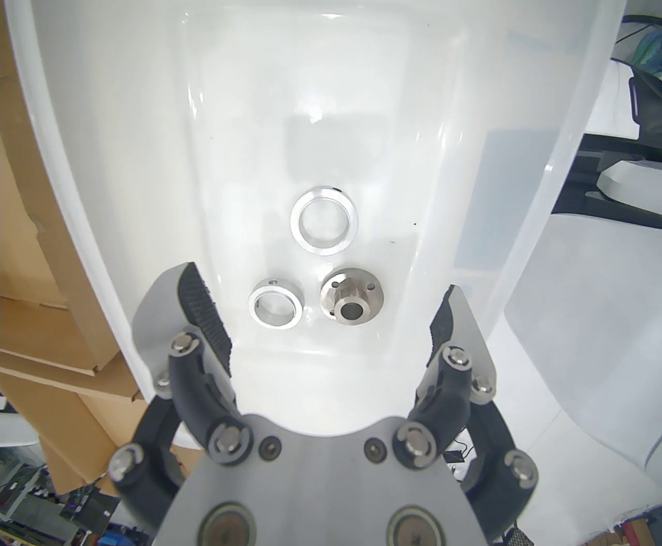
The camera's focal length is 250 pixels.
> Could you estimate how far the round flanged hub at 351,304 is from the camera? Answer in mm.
205 mm
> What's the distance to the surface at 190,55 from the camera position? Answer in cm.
14.7 cm
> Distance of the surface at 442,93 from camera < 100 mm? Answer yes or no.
no
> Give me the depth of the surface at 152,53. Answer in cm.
14.6 cm
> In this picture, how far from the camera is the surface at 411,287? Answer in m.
0.215 m
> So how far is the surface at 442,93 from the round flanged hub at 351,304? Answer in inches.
6.2 in
